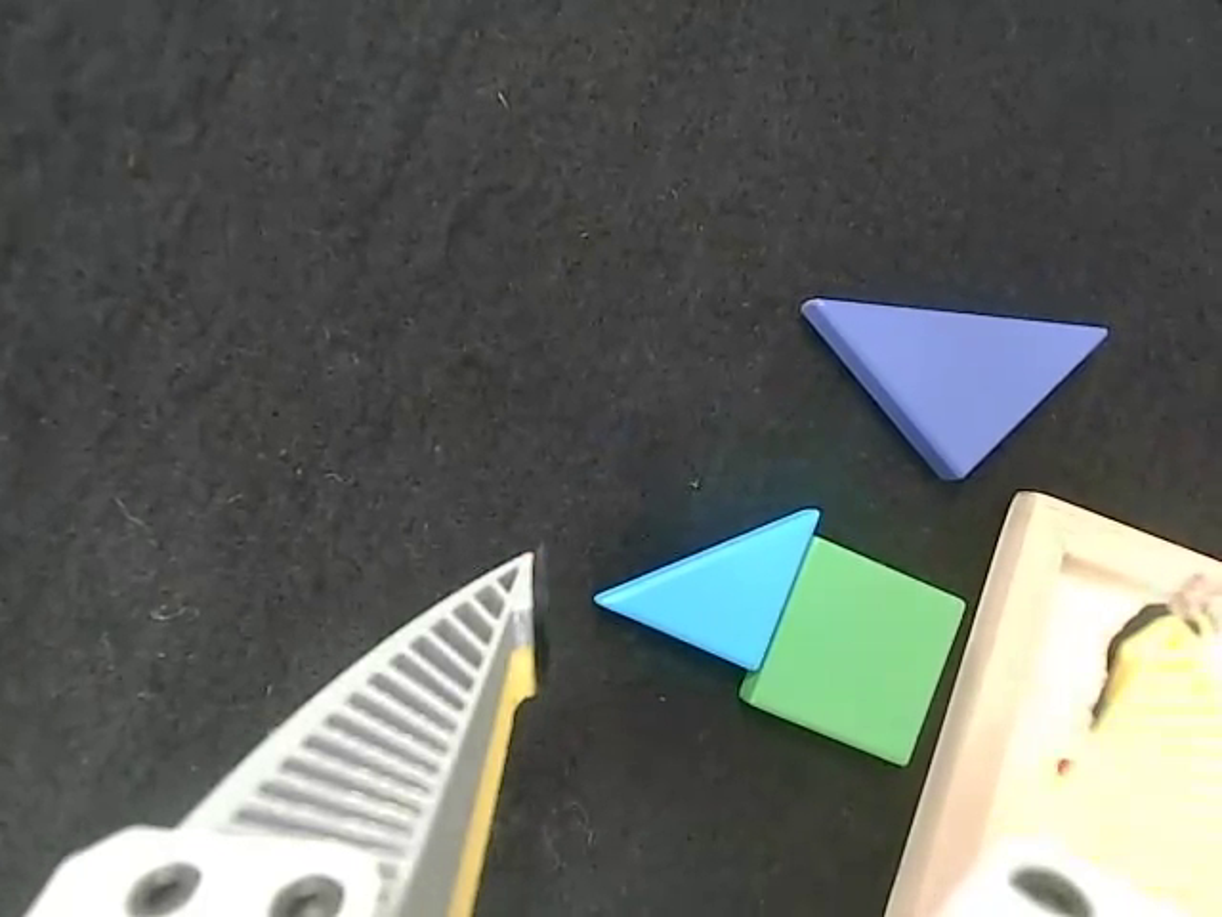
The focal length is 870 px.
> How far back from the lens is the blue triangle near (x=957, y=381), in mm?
I'd say 174mm.
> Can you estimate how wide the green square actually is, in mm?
Best guess: 34mm.
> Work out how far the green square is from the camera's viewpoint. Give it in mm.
167mm or so.
